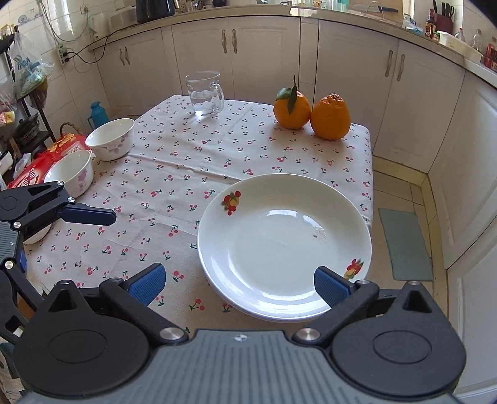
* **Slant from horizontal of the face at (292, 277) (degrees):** 1
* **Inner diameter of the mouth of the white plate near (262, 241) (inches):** 6.8
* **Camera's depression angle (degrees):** 47
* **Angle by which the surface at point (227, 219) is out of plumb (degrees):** 33
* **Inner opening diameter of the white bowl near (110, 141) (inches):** 4.0
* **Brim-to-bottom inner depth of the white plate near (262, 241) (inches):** 1.6
